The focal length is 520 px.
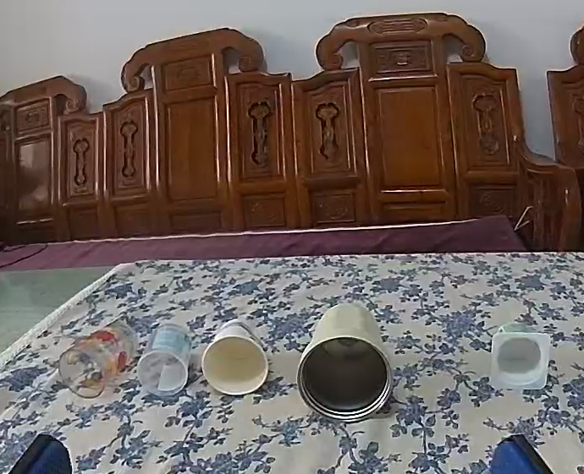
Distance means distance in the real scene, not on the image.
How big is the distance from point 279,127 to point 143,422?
49.57 inches

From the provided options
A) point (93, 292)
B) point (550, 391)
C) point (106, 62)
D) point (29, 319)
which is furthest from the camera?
point (106, 62)

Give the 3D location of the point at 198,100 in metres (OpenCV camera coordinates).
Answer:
(-0.312, -0.465, 1.707)

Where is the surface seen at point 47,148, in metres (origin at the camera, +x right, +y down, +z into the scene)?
(-0.956, -0.372, 1.887)

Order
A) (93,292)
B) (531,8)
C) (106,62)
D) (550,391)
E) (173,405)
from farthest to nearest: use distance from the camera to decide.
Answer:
(106,62) → (531,8) → (93,292) → (173,405) → (550,391)

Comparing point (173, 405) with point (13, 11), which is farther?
point (13, 11)

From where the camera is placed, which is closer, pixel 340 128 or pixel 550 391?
pixel 550 391

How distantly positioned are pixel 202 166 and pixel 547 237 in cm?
110.0

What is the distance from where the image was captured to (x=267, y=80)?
1.64 m

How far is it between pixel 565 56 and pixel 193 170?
1281 mm

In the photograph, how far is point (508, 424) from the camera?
44.5cm

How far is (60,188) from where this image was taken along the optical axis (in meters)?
1.87

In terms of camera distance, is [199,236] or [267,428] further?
[199,236]

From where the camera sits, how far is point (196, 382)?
587 millimetres

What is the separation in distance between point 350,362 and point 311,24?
1389mm

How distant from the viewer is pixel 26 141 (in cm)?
191.3

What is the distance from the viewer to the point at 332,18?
1591 millimetres

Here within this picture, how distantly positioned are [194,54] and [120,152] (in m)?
0.44

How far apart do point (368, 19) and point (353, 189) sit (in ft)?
1.81

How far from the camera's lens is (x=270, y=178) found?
165.2 centimetres

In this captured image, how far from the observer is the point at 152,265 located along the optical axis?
1.03 m

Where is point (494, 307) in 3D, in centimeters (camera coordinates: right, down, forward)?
(28.6, 9.4, 69.3)

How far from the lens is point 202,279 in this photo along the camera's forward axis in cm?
92.7
